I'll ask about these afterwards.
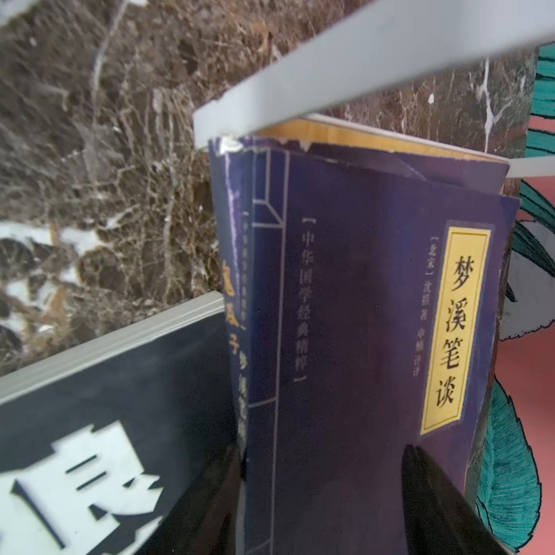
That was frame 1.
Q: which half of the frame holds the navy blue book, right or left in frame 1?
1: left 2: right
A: 2
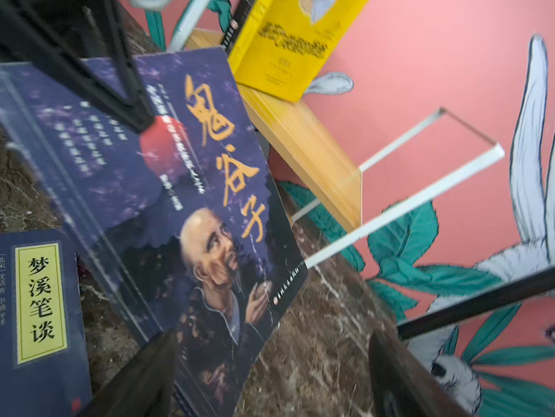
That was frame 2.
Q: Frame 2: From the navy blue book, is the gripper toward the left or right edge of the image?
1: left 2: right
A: 2
